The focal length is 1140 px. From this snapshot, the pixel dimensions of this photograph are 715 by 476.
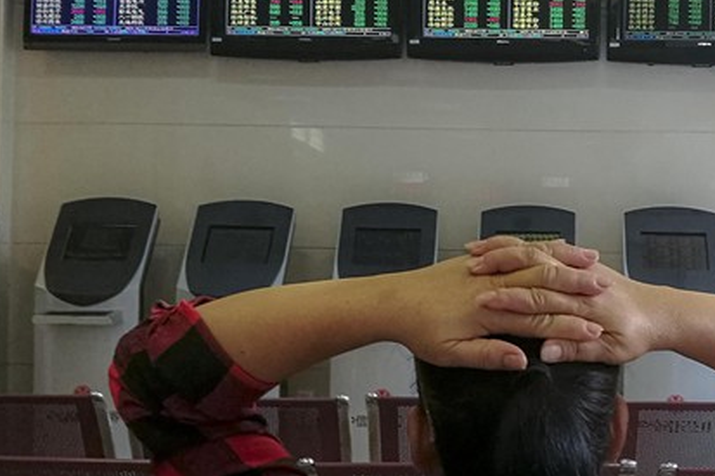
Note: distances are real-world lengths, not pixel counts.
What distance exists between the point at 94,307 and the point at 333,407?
2.71 meters

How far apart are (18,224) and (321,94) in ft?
5.11

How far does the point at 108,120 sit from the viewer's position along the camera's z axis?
17.9 feet

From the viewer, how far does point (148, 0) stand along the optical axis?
5215mm

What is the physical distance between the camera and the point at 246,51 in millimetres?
5169

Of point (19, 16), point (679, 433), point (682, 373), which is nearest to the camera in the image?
point (679, 433)

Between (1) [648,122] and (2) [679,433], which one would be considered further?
(1) [648,122]

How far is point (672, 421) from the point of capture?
7.48 ft

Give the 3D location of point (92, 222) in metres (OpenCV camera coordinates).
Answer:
(-1.16, -0.07, 5.08)

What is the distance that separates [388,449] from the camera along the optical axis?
2349mm

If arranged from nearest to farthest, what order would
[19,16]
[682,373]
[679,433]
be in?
[679,433]
[682,373]
[19,16]

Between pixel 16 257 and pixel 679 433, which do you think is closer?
pixel 679 433

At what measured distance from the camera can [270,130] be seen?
17.7ft

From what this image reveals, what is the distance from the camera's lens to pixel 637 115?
5203mm

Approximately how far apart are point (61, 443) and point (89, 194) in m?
3.28

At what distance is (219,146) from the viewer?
213 inches

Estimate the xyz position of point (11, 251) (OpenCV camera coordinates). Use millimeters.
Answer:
(-1621, 67, 5476)

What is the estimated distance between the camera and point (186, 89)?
17.8 feet

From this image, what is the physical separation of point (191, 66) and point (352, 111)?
0.78 m

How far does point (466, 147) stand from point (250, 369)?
4.45 meters

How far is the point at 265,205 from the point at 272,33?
766mm

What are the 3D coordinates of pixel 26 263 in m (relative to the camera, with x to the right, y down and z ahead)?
(-1.55, 0.12, 5.47)

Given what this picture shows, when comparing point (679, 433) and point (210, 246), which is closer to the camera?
point (679, 433)
